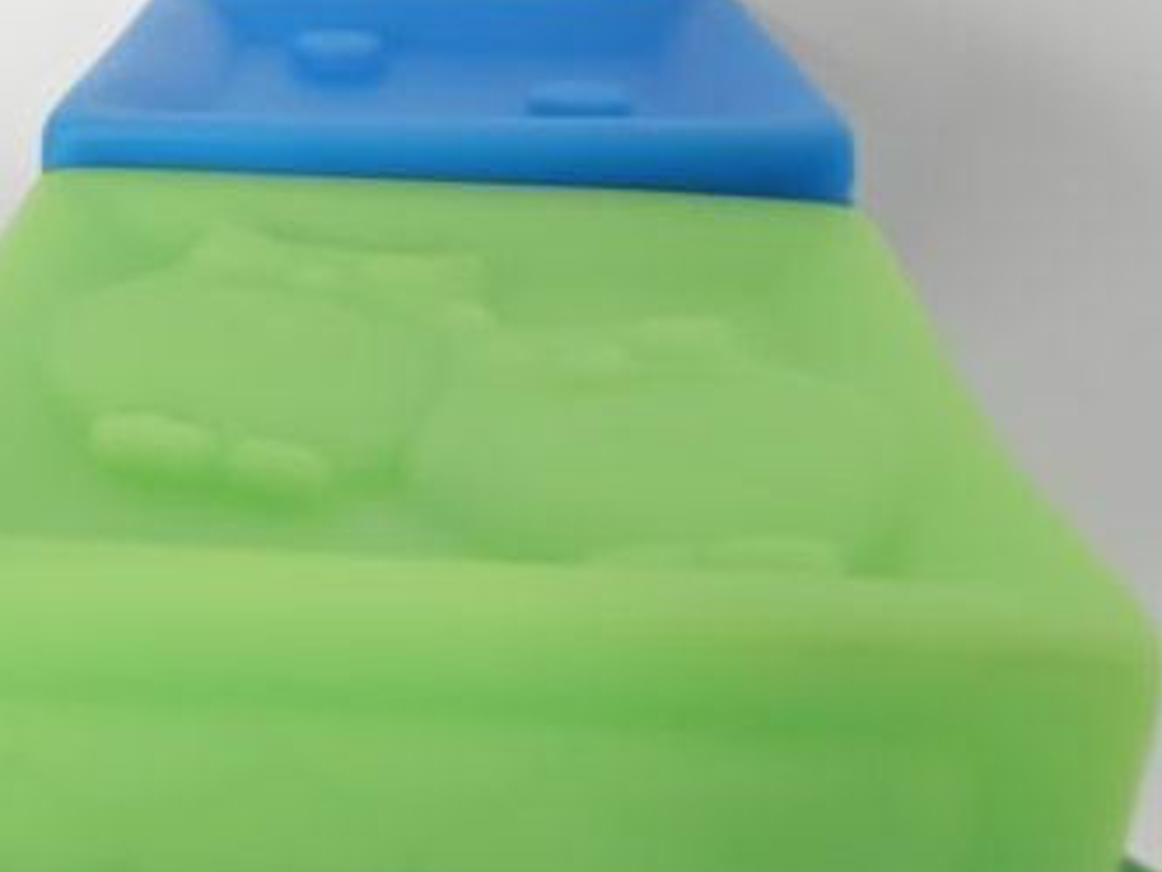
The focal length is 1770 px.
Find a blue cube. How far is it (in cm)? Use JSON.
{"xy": [260, 78], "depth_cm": 12.9}
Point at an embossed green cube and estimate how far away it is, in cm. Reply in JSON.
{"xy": [351, 604], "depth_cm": 7.1}
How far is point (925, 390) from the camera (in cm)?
8.8
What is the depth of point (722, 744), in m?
0.072
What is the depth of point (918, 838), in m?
0.074
